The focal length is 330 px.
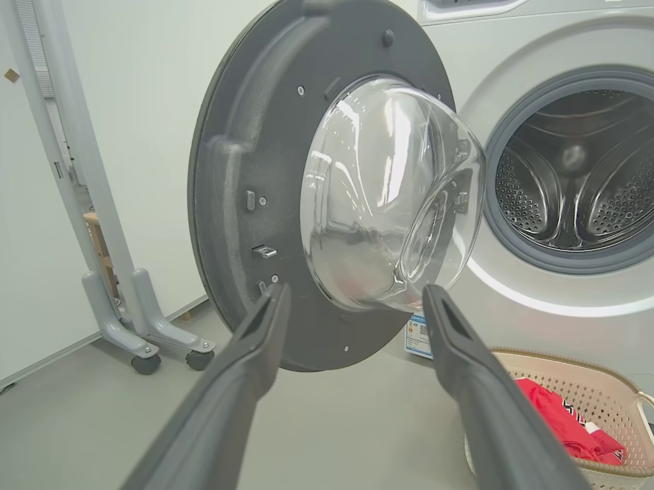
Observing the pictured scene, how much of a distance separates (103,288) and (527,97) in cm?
99.0

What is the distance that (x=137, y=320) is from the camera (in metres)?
0.864

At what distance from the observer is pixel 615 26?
1.215 ft

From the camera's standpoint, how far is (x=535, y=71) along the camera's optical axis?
1.441 feet

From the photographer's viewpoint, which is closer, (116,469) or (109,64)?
(116,469)

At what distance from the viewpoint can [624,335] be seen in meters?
0.497

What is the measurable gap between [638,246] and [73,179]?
3.644ft

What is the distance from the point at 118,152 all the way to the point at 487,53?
778mm

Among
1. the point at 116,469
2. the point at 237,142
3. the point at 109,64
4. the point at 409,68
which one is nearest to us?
the point at 237,142

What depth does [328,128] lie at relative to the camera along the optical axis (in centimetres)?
27.4

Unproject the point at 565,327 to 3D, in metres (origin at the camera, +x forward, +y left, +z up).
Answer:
(0.544, -0.428, -0.149)

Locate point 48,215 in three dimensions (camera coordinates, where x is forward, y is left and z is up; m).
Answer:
(0.772, 0.604, 0.064)

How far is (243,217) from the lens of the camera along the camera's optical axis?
9.65 inches

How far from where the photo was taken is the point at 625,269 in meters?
0.480

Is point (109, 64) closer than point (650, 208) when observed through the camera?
No

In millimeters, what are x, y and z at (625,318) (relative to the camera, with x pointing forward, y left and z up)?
(489, -497, -123)

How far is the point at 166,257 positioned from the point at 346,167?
0.810 m

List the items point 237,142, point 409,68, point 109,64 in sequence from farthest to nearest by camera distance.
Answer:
point 109,64 > point 409,68 > point 237,142

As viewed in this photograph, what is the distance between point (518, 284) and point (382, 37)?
1.577ft

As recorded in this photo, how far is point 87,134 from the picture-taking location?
0.748 meters

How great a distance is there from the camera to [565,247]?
530 millimetres

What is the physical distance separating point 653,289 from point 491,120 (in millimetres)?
372
